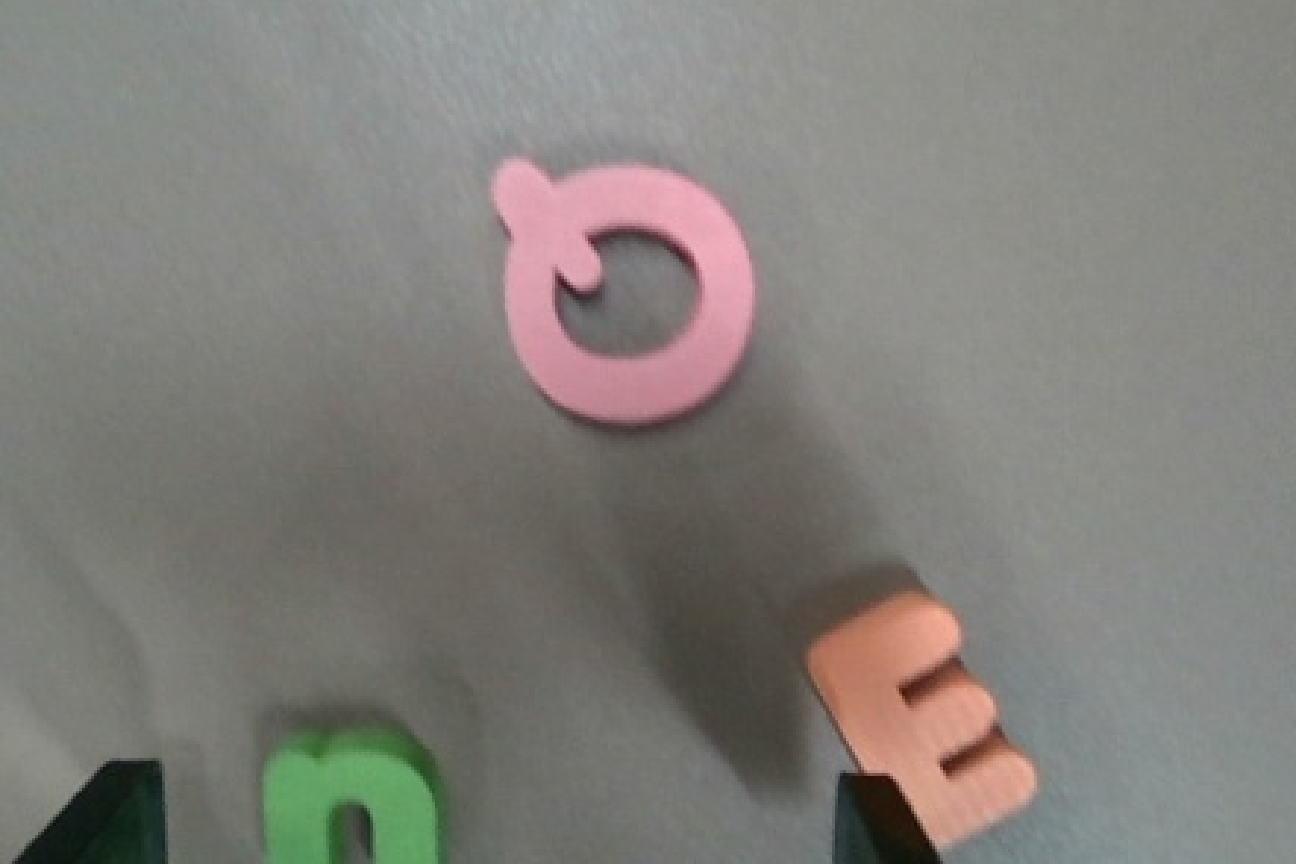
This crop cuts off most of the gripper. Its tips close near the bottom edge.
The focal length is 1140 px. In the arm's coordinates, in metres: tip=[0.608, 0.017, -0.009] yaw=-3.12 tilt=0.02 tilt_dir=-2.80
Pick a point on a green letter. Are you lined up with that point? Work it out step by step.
Green letter: at (377, 771)
Where the gripper would land: (501, 825)
Error right in the image ≈ -0.016 m
Error up in the image ≈ 0.013 m
Image right, in the arm's axes = (cos(yaw), sin(yaw)) = (cos(-3.12), sin(-3.12)) = (-1.000, -0.022)
Image up, in the arm's axes = (-sin(yaw), cos(yaw)) = (0.022, -1.000)
Move = error right × image right + error up × image up = -0.016 × (-1.000, -0.022) + 0.013 × (0.022, -1.000) = (0.016, -0.013) m
New position = tip + move = (0.608, 0.017) + (0.016, -0.013) = (0.624, 0.004) m
Length of the move = √(0.016² + (-0.013)²) = 0.021 m
Lined up (within 0.02 m)? 0.021 ≥ 0.02, so no
